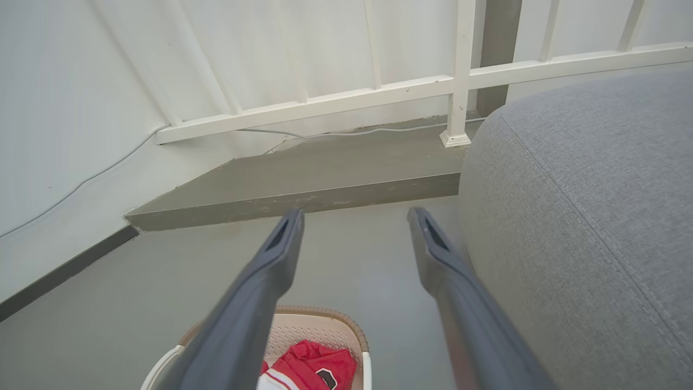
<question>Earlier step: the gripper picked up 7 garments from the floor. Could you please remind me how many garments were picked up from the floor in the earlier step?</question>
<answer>The gripper picked up 7 garments in the earlier step.</answer>
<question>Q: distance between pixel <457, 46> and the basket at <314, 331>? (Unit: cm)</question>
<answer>65.0cm or so.</answer>
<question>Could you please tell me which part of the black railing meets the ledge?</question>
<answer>The railing is white, not black; its post meets the ledge.</answer>
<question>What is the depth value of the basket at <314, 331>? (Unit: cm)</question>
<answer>Its depth is about 40.9cm.</answer>
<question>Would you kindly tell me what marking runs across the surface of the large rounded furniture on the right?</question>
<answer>A stitched seam line runs across its fabric.</answer>
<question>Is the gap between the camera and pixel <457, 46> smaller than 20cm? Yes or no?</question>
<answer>no</answer>
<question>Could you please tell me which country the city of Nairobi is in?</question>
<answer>Kenya</answer>
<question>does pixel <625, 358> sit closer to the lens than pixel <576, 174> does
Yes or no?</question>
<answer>yes</answer>
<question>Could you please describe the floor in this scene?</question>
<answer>It is a smooth, plain grey floor with a low raised ledge along the back.</answer>
